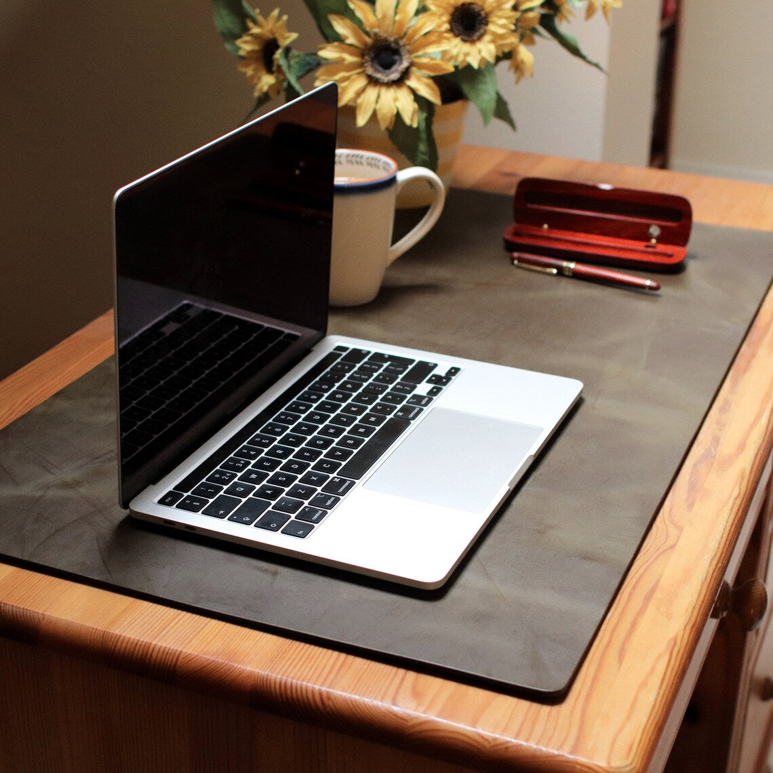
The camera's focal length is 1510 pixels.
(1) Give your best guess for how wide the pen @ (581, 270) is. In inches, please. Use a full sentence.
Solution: The pen @ (581, 270) measures 0.5 inches across.
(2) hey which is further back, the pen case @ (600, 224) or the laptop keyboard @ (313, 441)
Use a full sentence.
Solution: Measured from the camera, the farther of the pen case @ (600, 224) and the laptop keyboard @ (313, 441) is the pen case.
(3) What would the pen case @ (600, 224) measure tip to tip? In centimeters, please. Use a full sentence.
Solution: Taking its longest dimension, the pen case @ (600, 224) measures about 14.4 centimeters.
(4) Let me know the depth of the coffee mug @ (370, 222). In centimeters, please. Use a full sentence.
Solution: From the lens, the coffee mug @ (370, 222) is about 112.8 centimeters away.
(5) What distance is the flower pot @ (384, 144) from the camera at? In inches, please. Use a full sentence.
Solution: The flower pot @ (384, 144) is at a depth of 49.3 inches.
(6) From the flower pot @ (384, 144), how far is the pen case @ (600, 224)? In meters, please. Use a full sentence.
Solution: A string stretched from the flower pot @ (384, 144) to the pen case @ (600, 224) would measure 0.190 meters.
